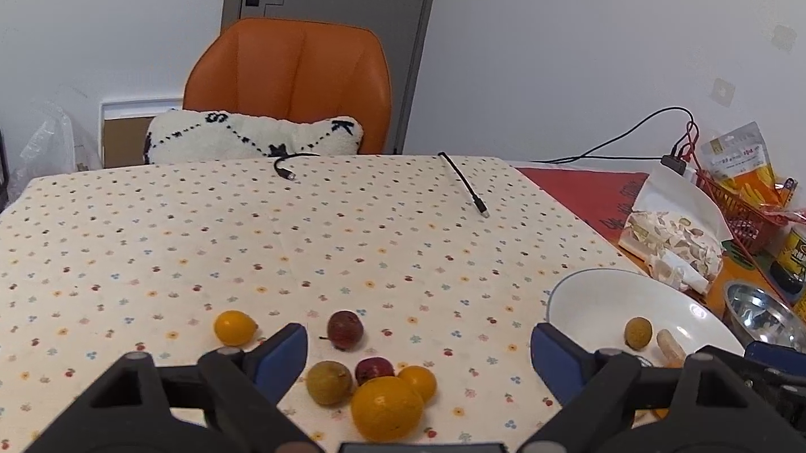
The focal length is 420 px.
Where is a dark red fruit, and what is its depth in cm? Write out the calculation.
Pixel: (370, 369)
Edge pixels: (354, 374), (391, 363)
Apparent span = √((391 − 354)² + (374 − 363)²) = 39 px
Actual span ≈ 2.3 cm
Distance = focal length × actual span / apparent span = 420 × 2.3 / 39 = 24.8 cm
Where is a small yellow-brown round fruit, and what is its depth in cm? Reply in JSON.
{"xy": [234, 327], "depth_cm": 24.6}
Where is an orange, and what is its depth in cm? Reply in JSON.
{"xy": [386, 407], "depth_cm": 20.4}
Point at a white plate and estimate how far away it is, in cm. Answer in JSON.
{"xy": [591, 305], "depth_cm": 34.2}
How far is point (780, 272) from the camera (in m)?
0.527
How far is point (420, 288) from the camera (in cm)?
35.2
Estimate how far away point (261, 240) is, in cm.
36.3
